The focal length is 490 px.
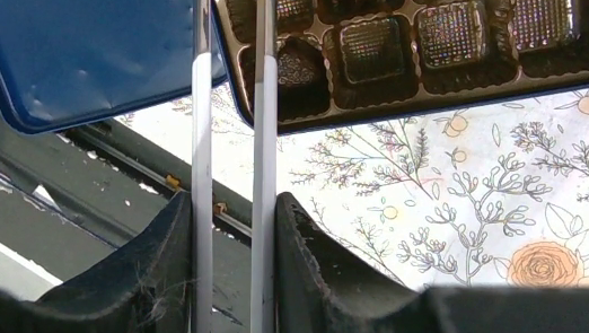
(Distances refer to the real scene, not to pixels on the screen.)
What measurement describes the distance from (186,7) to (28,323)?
284mm

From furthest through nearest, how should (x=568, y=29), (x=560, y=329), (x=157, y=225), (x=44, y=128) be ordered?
(x=44, y=128) → (x=568, y=29) → (x=157, y=225) → (x=560, y=329)

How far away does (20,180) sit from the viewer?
36.0 centimetres

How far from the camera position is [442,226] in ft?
1.05

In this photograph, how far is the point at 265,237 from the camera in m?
0.12

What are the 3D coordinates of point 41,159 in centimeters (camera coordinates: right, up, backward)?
(-19.2, 0.5, -35.0)

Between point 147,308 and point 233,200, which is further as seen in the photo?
point 233,200

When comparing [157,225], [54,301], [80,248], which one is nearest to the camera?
[54,301]

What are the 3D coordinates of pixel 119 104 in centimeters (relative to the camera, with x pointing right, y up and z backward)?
(-12.1, 4.3, -32.3)

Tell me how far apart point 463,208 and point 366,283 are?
25.2 centimetres

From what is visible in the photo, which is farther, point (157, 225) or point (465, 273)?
point (465, 273)

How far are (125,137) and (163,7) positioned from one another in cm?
9.8

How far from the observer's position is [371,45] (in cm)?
24.8

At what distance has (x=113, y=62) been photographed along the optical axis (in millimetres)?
313

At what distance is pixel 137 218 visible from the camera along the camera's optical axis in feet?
1.17

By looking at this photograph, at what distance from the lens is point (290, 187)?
32.8 centimetres

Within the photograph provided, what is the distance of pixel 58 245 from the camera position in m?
0.37

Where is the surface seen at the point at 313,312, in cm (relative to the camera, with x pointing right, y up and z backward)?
(0.2, -1.9, -6.6)

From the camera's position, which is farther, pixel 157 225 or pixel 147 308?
pixel 157 225

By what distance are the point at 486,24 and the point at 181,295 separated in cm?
20.0

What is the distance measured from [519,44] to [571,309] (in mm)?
228

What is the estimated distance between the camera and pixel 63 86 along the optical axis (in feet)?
1.07

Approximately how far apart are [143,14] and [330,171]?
156 millimetres
